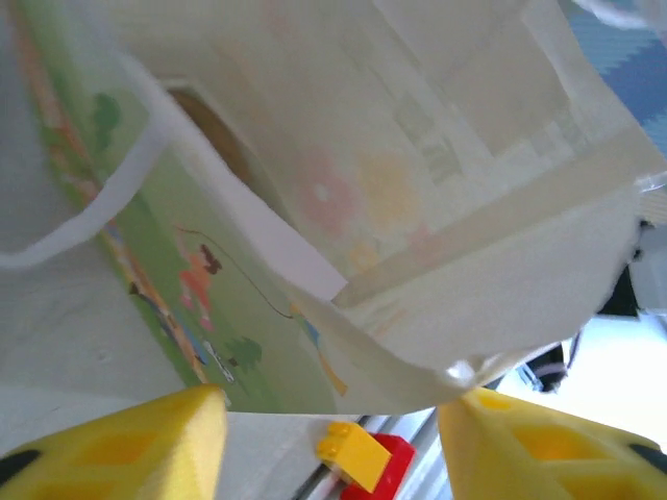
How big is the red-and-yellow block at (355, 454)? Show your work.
Real size ≈ 4.9 cm
Edge pixels: (325, 436), (382, 470)
Apparent size = sqrt((382 - 325)^2 + (470 - 436)^2) = 66 px
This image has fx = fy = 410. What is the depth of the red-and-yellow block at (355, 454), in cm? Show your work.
Distance from the camera = focal length * real size / apparent size = 410 * 4.9 / 66 = 30.4 cm
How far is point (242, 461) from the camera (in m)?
0.289
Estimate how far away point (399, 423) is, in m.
0.357
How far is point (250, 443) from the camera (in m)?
0.296
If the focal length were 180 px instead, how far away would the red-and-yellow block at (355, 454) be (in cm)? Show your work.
Distance from the camera = focal length * real size / apparent size = 180 * 4.9 / 66 = 13.4 cm
